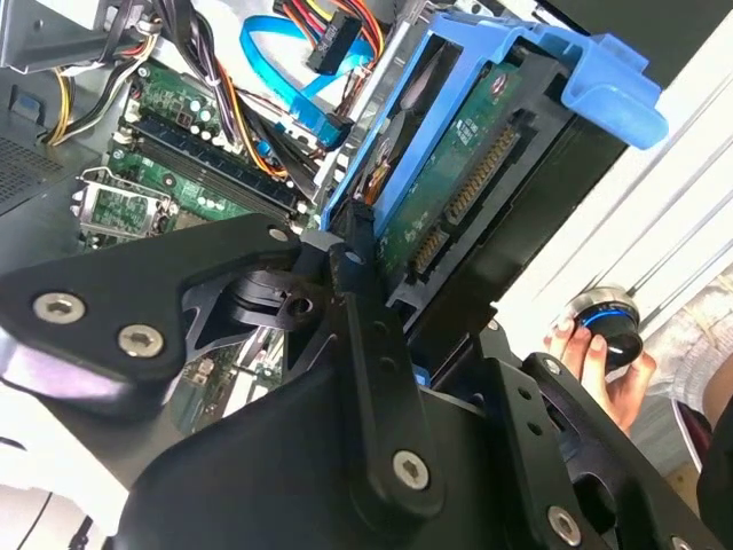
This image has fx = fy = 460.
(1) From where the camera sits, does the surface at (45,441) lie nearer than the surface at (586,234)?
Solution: yes
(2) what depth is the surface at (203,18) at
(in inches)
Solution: about 10.7 in
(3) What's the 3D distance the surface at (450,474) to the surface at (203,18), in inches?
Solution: about 11.6 in
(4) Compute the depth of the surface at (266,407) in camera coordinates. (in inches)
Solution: about 2.8 in
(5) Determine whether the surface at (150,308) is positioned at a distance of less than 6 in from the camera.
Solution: yes
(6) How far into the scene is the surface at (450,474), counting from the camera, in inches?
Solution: about 2.9 in
